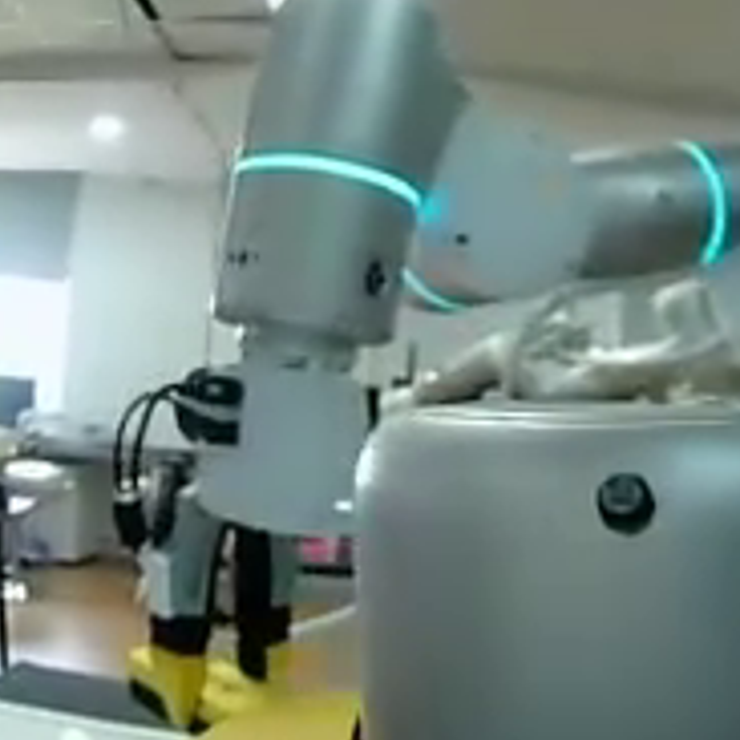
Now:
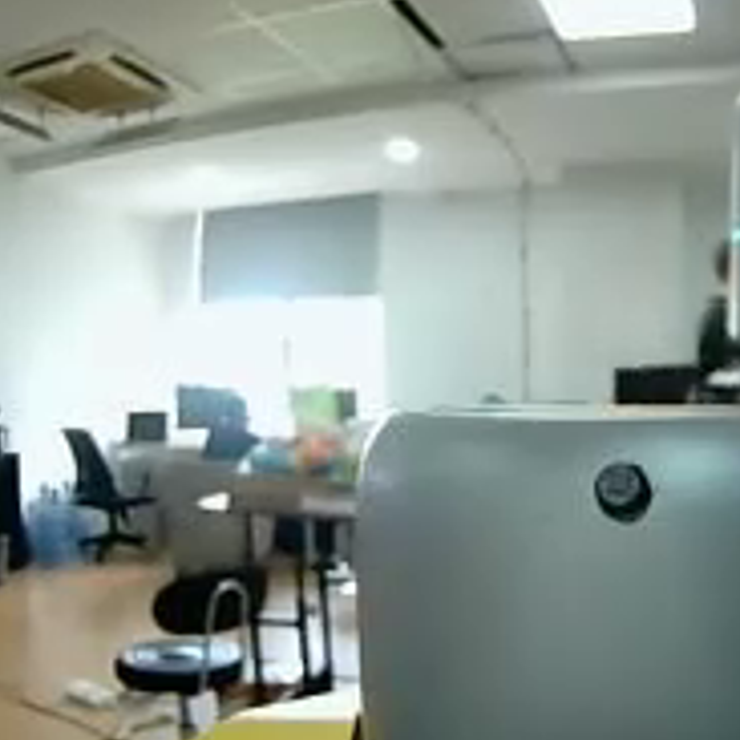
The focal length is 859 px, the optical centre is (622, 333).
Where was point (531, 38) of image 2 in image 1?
[246, 21]
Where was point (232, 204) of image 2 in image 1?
out of view
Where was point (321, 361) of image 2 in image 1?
[6, 347]
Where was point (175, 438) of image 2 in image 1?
out of view
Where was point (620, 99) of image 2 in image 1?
hidden
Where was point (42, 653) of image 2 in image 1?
out of view
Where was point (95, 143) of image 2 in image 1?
out of view
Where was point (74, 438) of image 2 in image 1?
out of view
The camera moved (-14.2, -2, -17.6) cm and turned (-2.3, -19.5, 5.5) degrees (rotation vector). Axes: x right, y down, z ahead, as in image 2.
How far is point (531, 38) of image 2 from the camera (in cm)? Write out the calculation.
In image 1: (246, 21)
Lens distortion: too large to triangulate
Estimated depth ≈ 377.6 cm
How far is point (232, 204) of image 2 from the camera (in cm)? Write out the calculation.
In image 1: out of view, so can't triangulate
Estimated depth ≈ 529.3 cm
